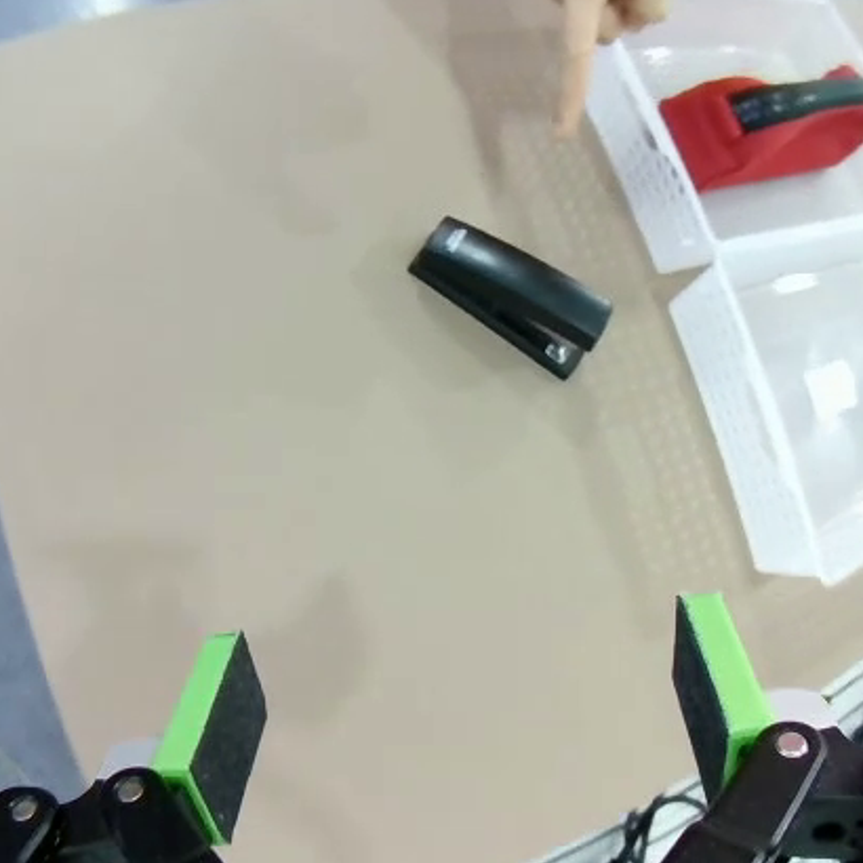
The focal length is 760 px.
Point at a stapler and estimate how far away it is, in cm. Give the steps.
Position in the image: (510, 295)
Edge pixels: (430, 237), (592, 346)
Span in pixels = √((592 − 430)² + (346 − 237)²) = 195 px
Real span ≈ 11.1 cm
Distance from the camera = focal length × real span / span in pixels = 760 × 11.1 / 195 = 43.3 cm
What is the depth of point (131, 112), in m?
0.440
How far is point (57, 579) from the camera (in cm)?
37.7
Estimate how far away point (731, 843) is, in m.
0.068
